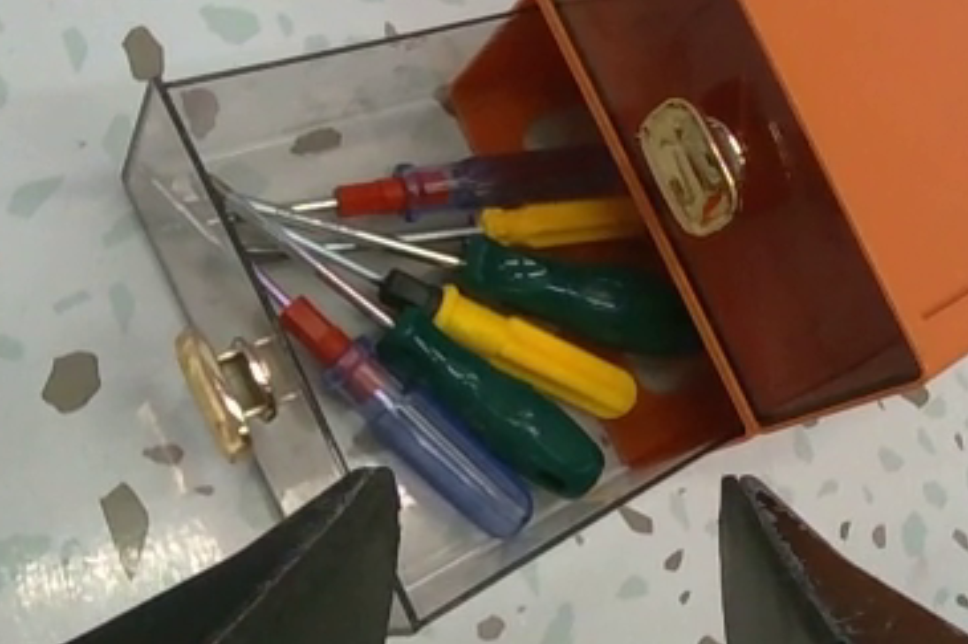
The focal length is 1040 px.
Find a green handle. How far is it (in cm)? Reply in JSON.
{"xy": [518, 422], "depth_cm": 33.8}
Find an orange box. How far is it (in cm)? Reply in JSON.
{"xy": [871, 62], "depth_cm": 30.3}
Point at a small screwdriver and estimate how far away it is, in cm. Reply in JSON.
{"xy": [412, 422], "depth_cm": 32.8}
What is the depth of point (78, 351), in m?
0.30
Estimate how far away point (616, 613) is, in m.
0.37
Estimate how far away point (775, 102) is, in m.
0.28
